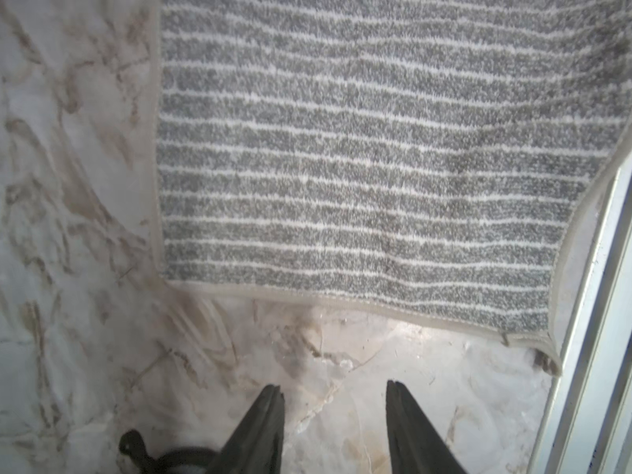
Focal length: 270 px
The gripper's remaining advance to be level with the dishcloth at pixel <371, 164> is 9.2 cm.
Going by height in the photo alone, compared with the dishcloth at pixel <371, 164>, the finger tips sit lower.
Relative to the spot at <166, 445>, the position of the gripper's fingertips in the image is higher.
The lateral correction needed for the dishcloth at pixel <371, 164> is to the right.
